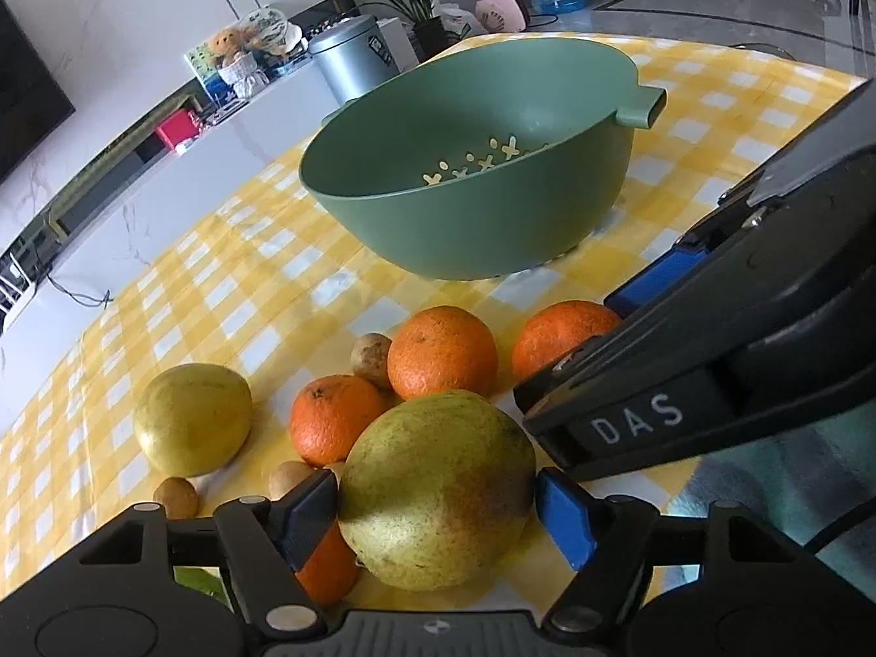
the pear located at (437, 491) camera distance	5.0in
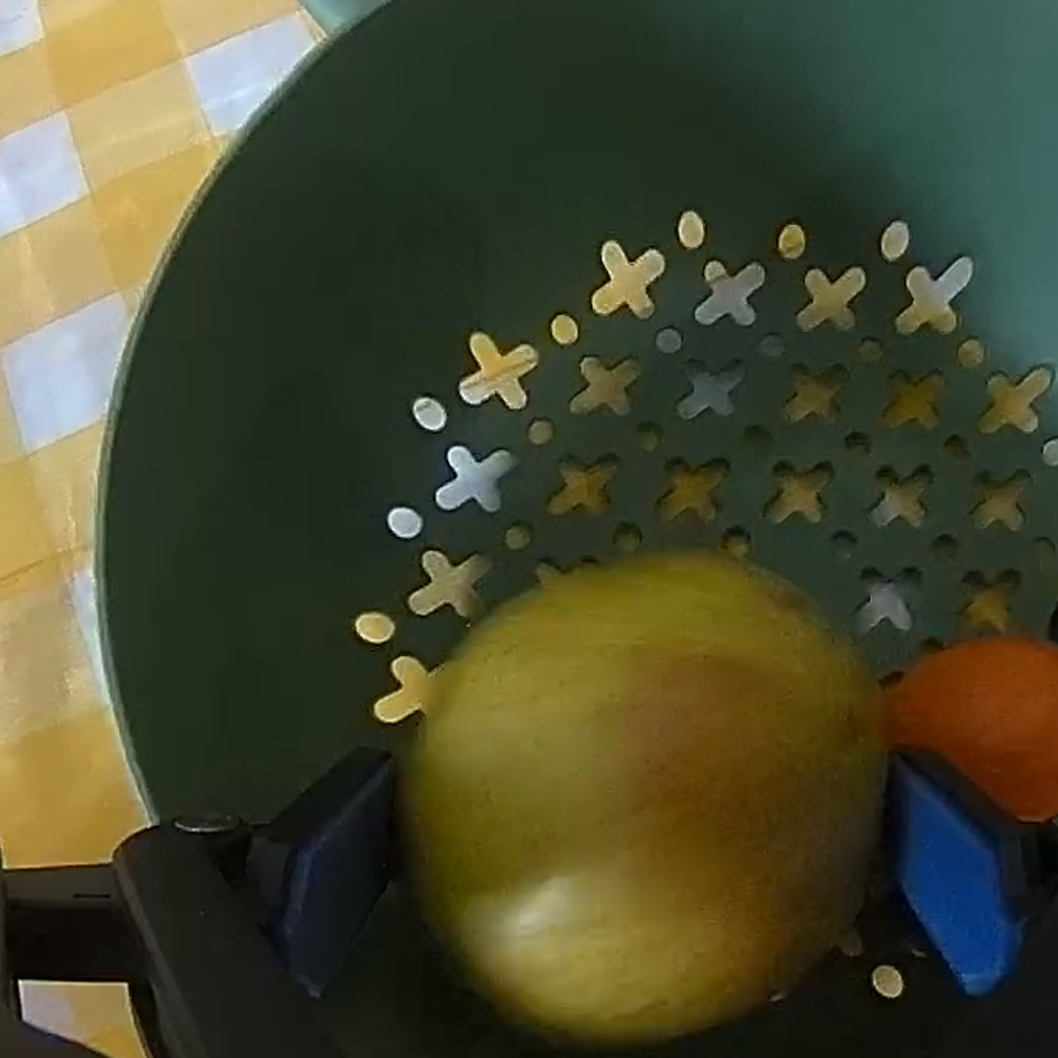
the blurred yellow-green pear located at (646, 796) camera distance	4.5in
